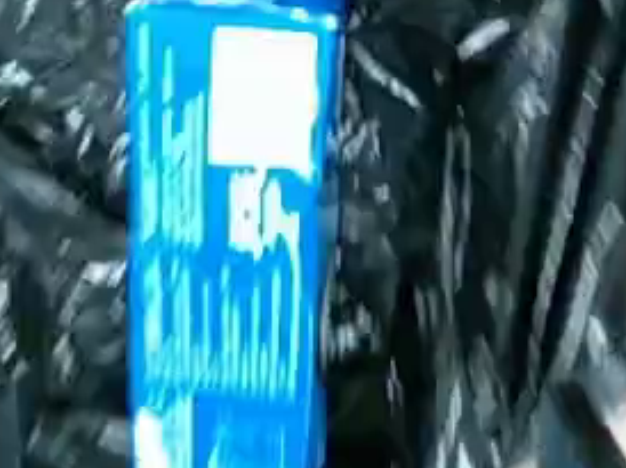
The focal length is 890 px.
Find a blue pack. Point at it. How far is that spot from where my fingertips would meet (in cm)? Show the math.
Where the fingertips would meet: at (283, 395), depth: about 15.6 cm
Blue pack: at (241, 259), depth: about 24.2 cm
Forward = object depth - fingertip depth = 24.2 - 15.6 = 8.6 cm
Right of the fingertips: about -1.6 cm
Down from the fingertips: about -1.0 cm
Total distance = sqrt(forward^2 + right^2 + down^2) = sqrt(8.6^2 + (-1.6)^2 + (-1.0)^2) = 8.8 cm
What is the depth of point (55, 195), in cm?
31.2
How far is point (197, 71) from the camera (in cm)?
22.7
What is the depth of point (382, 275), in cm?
29.2
